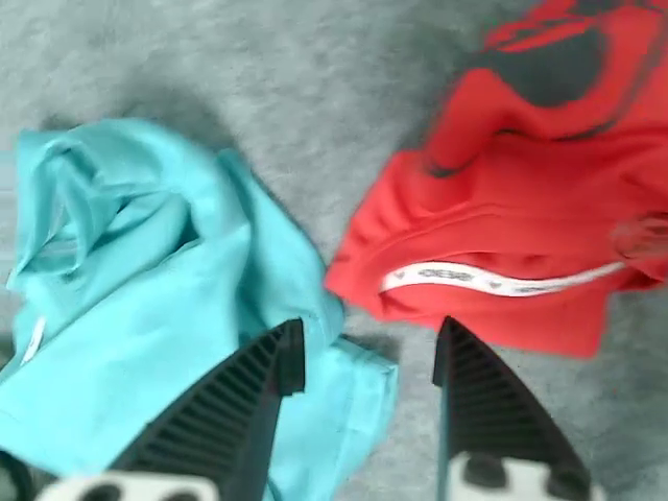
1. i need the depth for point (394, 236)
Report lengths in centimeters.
21.6 cm
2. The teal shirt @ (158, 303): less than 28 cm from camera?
Yes
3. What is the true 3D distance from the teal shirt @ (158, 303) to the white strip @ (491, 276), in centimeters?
15.1 cm
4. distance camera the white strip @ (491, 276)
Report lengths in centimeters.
21.0 cm
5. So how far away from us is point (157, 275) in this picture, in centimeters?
21.2 cm
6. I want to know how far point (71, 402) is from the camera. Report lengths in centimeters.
22.1 cm
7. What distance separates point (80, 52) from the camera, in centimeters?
23.6 cm
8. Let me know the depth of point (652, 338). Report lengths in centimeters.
23.0 cm
